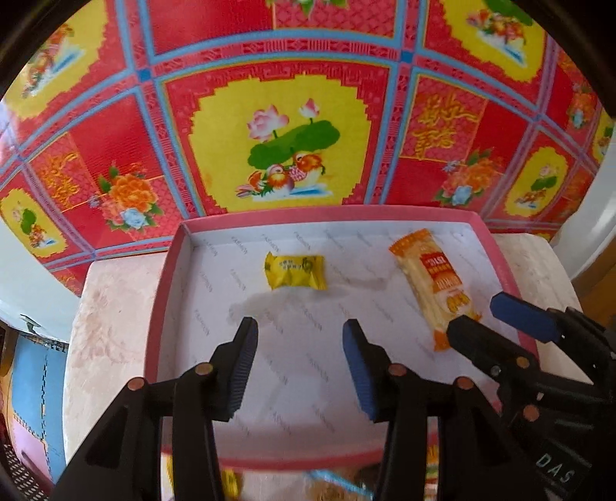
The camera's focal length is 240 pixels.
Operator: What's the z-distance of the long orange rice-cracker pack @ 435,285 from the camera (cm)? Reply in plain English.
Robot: 15.1 centimeters or so.
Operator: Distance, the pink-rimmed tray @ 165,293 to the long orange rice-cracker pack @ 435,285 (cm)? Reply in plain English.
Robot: roughly 19.4 centimeters
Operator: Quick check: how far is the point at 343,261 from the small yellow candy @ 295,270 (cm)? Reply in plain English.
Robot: About 4.6 centimeters.
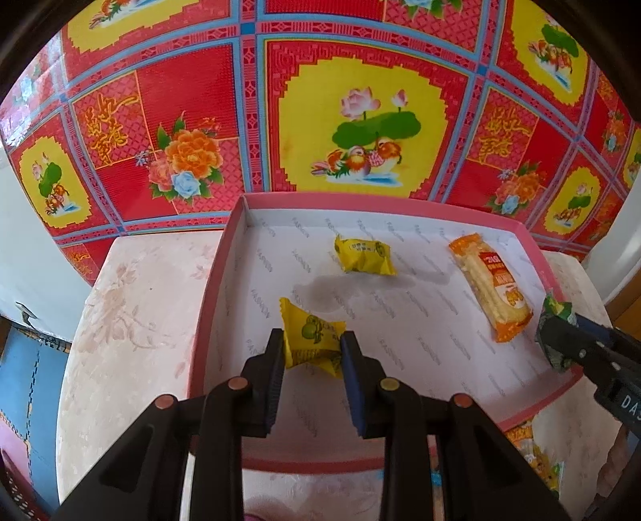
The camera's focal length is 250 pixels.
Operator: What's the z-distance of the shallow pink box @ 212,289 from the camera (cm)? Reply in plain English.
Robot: 12.8 centimeters or so.
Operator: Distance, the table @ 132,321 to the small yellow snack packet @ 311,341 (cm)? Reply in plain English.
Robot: roughly 13.0 centimeters
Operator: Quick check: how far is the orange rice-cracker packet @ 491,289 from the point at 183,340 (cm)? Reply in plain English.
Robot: About 21.5 centimeters.
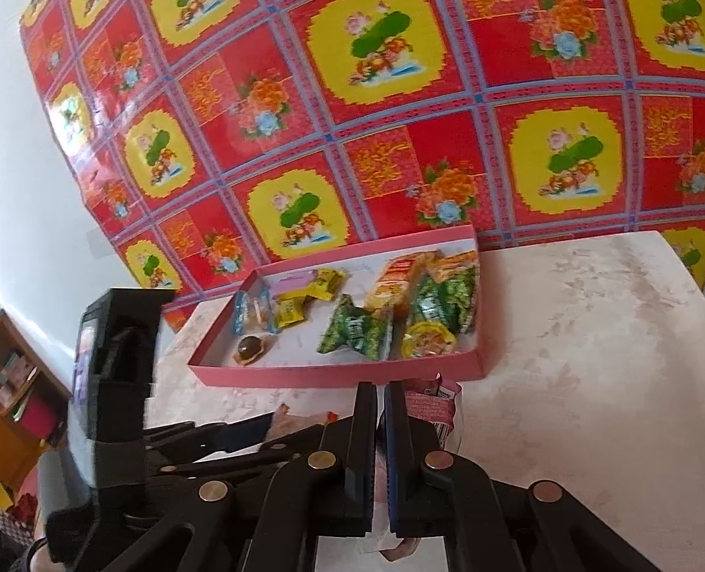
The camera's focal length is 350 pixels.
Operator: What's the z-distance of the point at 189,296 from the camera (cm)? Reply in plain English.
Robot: 51.8 centimeters or so.
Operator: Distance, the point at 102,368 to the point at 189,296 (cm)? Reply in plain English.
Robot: roughly 45.3 centimeters
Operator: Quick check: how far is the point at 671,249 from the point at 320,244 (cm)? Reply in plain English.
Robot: About 38.0 centimeters.
